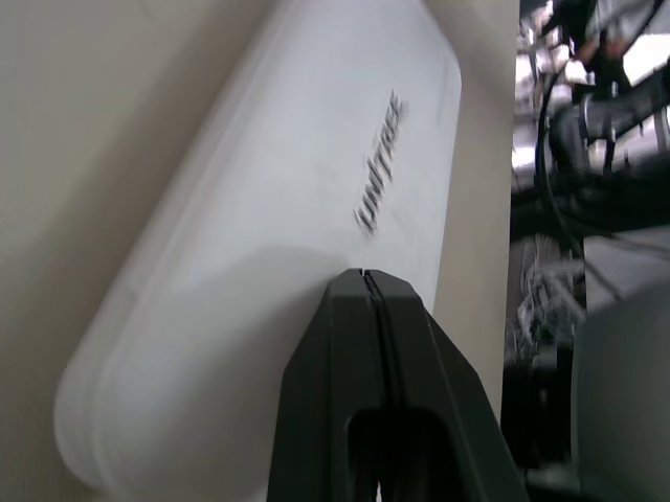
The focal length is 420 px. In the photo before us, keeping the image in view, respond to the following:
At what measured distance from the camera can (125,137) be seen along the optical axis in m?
0.09

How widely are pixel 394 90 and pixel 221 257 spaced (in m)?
0.09

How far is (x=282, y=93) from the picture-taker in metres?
0.10

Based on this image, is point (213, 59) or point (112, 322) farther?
point (213, 59)

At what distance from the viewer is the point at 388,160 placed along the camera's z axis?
0.404 ft

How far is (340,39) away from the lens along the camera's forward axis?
4.67 inches

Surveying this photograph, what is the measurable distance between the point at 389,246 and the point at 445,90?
82 millimetres

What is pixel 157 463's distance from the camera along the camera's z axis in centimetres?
6.7

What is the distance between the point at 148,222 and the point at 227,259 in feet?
0.07

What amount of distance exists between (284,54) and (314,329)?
0.239ft

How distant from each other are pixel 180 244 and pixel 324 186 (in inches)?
1.56

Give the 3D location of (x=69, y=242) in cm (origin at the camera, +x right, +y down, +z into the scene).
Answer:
(-5.1, -0.2, 7.8)

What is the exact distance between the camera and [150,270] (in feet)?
0.24

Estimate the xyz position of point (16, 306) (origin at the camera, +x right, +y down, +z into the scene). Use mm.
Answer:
(-56, 9, 71)

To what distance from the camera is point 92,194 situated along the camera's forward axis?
8.2cm

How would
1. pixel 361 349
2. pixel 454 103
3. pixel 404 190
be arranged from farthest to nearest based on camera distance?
pixel 454 103 > pixel 404 190 > pixel 361 349

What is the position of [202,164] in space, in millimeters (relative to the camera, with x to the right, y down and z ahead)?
(-27, -19, 86)

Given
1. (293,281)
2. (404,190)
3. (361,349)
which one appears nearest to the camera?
(361,349)

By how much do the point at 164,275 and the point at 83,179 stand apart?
1.14 inches

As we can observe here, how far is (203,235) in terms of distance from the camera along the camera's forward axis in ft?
0.26

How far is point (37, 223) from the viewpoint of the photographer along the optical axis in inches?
3.00

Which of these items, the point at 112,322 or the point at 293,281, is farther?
the point at 293,281
